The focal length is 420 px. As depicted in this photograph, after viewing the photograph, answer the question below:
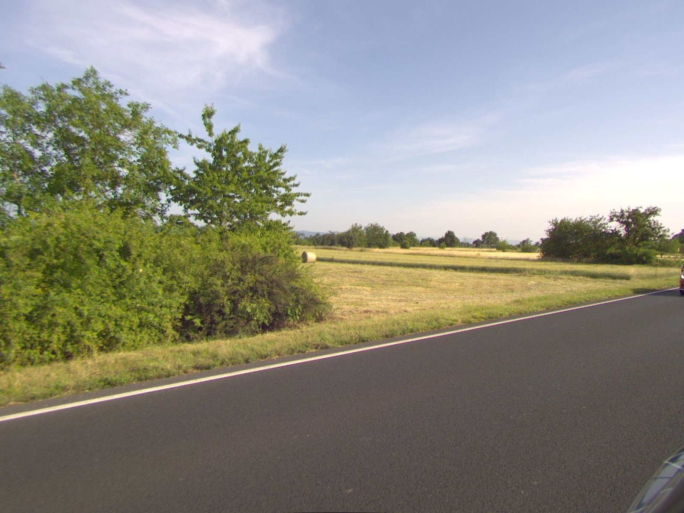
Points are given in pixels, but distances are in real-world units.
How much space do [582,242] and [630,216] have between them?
7450 millimetres

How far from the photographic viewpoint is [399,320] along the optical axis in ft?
31.1

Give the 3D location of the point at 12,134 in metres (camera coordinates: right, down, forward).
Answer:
(-11.78, -4.18, 14.98)

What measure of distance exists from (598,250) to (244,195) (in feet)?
220

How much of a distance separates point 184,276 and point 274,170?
29.4 ft

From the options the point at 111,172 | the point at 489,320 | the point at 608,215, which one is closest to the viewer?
the point at 489,320

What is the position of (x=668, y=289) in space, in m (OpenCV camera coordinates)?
(14.67, 1.42, 19.25)

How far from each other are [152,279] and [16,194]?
12.7 m

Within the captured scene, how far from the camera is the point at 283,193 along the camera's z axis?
57.1 ft

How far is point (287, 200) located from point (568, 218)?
68335 mm

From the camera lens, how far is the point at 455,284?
28001 millimetres

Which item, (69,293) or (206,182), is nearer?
(69,293)

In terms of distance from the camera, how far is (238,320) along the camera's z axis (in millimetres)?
8411

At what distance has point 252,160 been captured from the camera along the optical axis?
58.4ft

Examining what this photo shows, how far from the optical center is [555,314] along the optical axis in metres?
10.7

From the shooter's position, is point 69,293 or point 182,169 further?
point 182,169

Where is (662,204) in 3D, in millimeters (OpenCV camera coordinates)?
(45812, -7088, 61231)

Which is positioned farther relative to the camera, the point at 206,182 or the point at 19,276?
the point at 206,182

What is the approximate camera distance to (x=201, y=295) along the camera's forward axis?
27.8ft

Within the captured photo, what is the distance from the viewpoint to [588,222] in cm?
6933

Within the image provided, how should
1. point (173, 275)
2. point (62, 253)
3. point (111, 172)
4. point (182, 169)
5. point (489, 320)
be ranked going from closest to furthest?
point (62, 253) < point (173, 275) < point (489, 320) < point (182, 169) < point (111, 172)

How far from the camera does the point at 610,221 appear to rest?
66174 millimetres

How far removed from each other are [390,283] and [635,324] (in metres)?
17.7
